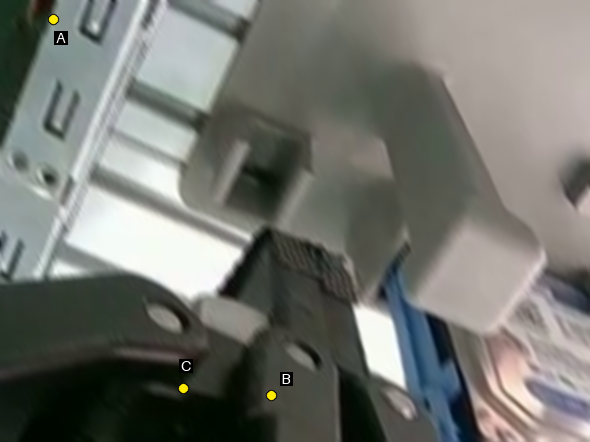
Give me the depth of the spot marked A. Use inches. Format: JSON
{"value_in": 7.1}

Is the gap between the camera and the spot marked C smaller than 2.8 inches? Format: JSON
{"value": false}

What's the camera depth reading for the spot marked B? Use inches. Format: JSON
{"value_in": 4.2}

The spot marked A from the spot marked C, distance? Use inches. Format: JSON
{"value_in": 3.9}

